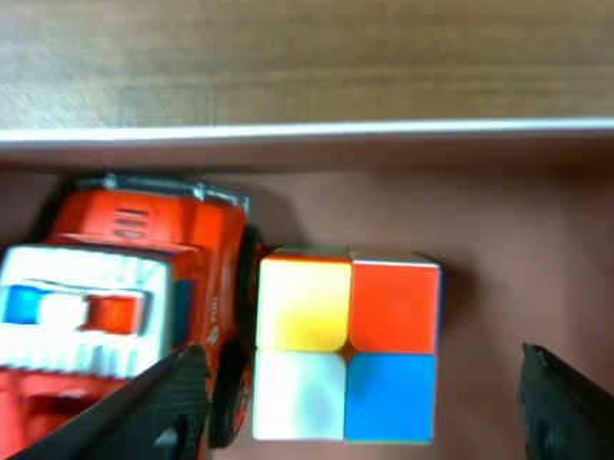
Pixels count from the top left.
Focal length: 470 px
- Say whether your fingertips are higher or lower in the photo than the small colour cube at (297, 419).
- Higher.
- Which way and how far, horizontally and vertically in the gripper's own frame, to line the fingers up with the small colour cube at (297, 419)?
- Left: 1.6 centimetres; down: 2.8 centimetres.
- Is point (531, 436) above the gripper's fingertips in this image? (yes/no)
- No.
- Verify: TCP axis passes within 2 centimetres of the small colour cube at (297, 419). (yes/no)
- No.
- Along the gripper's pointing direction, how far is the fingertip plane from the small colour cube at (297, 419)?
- 1.0 centimetres.
